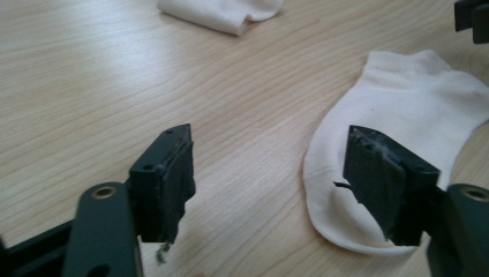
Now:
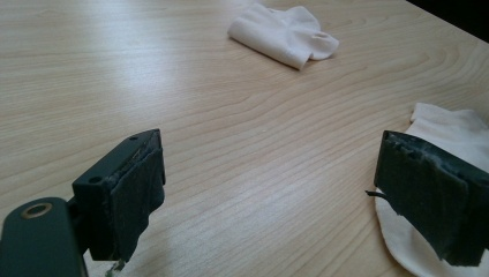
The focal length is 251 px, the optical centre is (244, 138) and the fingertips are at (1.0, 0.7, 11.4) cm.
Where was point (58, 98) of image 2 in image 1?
out of view
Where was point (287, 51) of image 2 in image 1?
[220, 17]
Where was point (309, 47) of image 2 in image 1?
[249, 8]
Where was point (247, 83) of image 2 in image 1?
[176, 60]
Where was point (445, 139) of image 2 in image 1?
[396, 88]
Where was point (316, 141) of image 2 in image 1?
[247, 112]
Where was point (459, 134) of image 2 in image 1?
[414, 80]
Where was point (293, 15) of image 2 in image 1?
out of view
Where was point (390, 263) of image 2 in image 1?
[312, 235]
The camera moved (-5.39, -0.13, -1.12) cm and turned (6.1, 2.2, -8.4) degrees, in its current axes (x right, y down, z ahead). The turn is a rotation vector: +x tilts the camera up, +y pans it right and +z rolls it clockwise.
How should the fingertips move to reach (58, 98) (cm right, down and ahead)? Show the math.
Same point in image 1: out of view, so can't triangulate
Depth by eye ≈ 15.4 cm
Right of the camera ≈ -11.6 cm
Down from the camera ≈ -2.5 cm
From the fingertips = (right, down, depth) - fingertips = (-11.6, -2.5, 15.4) - (1.0, 0.7, 11.4) = (-12.6, -3.2, 4.0) cm
Would the fingertips close on that exact spot? no
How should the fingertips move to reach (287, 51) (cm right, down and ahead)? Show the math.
Same point in image 1: (220, 17)
Lens distortion: small
With the camera's turn undone = (220, 17) rotated by (-6.1, -2.2, 8.4) degrees = (227, 45)
Shift in x = 227 - 287 = -60 px
Pixels from centre = 227 - 244 = -17 px
Depth = (focal length × move right - pixels from centre × move ahead) / shift = (251 × (-5.39) - (-17) × (-1.12)) / (-60) = (-1352.89 - 19.04) / (-60) = -1371.93 / (-60) = 22.9 cm
Right of the camera = (x - centre x) × depth / focal length = (287 - 244) × 22.9 / 251 = 3.9 cm
Down from the camera = (y - centre y) × depth / focal length = (51 - 138) × 22.9 / 251 = -7.9 cm
From the fingertips = (right, down, depth) - fingertips = (3.9, -7.9, 22.9) - (1.0, 0.7, 11.4) = (2.9, -8.6, 11.5) cm
Would the fingertips close on that exact spot? no
